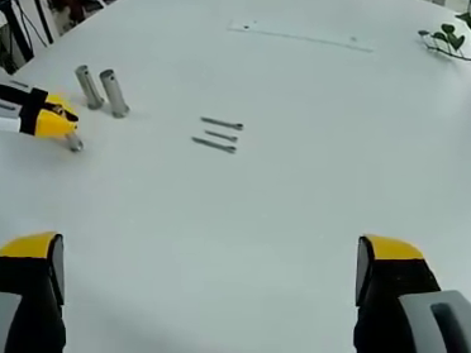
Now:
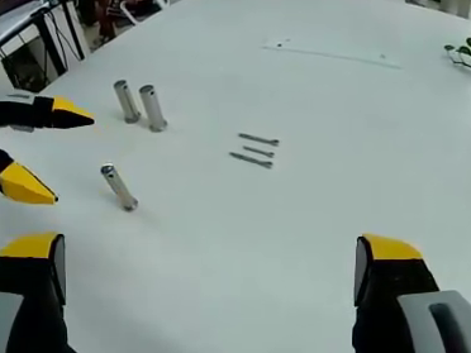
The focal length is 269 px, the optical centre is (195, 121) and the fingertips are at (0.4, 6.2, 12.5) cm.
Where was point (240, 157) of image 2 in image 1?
[203, 142]
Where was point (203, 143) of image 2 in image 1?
[166, 129]
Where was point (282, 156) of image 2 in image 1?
[246, 140]
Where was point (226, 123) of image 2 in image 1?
[189, 107]
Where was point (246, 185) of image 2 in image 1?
[209, 171]
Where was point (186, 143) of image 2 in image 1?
[150, 129]
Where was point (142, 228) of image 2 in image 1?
[108, 217]
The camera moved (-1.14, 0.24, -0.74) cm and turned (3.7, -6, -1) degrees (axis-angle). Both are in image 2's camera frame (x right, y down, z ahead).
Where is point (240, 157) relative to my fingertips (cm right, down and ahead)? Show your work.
Match in image 1: (203, 142)
Lens distortion: small
With the camera's turn undone = (203, 142) rotated by (-3.7, 6, 1) degrees = (231, 160)
Disparity in x = 231 - 240 = -9 px, too small to triangulate
Depth by eye: about 31.0 cm
Right of the camera = (x - centre x) * depth / focal length = (240 - 195) * 31.0 / 269 = 5.2 cm
Down from the camera = (y - centre y) * depth / focal length = (157 - 121) * 31.0 / 269 = 4.1 cm
Offset = (right, down, depth) - fingertips = (5.2, 4.1, 31.0) - (0.4, 6.2, 12.5) = (4.8, -2.1, 18.5) cm
Between the fingers? no
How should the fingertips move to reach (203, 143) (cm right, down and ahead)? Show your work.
Match in image 1: (166, 129)
Lens distortion: small
With the camera's turn undone = (166, 129) rotated by (-3.7, 6, 1) degrees = (194, 146)
Disparity in x = 194 - 203 = -9 px, too small to triangulate
Depth by eye: about 34.2 cm
Right of the camera: about 0.9 cm
Down from the camera: about 2.9 cm
Offset = (right, down, depth) - fingertips = (0.9, 2.9, 34.2) - (0.4, 6.2, 12.5) = (0.5, -3.3, 21.7) cm
Between the fingers? no
